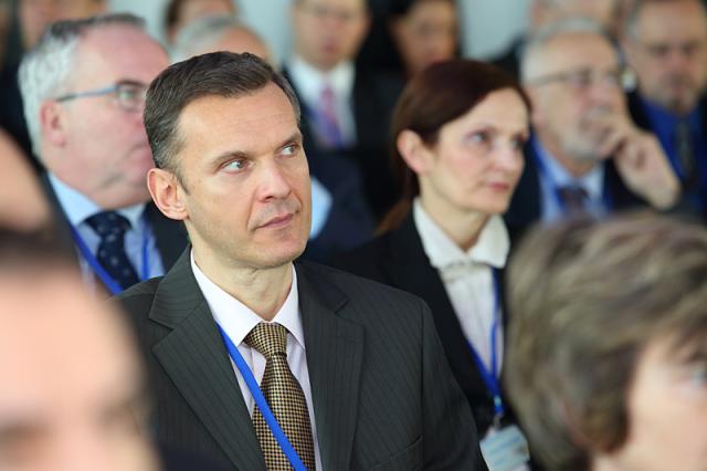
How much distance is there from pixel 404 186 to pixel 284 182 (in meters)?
2.25

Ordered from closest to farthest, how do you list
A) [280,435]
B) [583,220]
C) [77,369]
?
[77,369] → [583,220] → [280,435]

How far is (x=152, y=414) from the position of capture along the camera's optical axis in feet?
12.8

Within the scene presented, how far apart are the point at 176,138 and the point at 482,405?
5.06ft

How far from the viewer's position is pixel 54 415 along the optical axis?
1.57 metres

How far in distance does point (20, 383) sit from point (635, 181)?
23.5ft

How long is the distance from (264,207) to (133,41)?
6.65ft

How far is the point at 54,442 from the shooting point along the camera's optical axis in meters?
1.55

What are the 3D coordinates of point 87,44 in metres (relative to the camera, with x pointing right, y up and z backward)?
(-0.75, 0.54, -6.18)

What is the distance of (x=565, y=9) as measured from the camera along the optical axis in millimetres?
11055

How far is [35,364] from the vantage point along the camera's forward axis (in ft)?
5.02

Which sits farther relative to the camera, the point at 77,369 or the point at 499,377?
the point at 499,377

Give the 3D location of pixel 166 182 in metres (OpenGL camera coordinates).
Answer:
(-0.38, 0.11, -4.52)

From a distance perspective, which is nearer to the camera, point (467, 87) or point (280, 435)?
point (280, 435)

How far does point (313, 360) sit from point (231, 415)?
319 millimetres

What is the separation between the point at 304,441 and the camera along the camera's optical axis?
4.11 metres

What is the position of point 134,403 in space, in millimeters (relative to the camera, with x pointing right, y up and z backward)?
(-176, -135, -1770)

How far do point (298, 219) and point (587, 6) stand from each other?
699 cm

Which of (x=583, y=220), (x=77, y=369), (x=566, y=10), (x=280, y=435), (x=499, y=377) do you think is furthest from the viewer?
(x=566, y=10)

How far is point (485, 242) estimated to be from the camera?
6.06 meters

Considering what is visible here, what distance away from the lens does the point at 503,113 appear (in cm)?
628

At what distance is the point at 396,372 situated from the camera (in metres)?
4.34

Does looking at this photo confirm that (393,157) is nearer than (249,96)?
No
